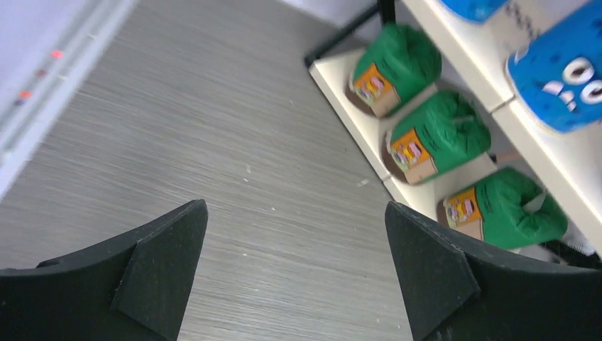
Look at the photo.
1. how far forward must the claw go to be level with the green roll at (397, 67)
about 12.1 inches
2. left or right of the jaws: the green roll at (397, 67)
right
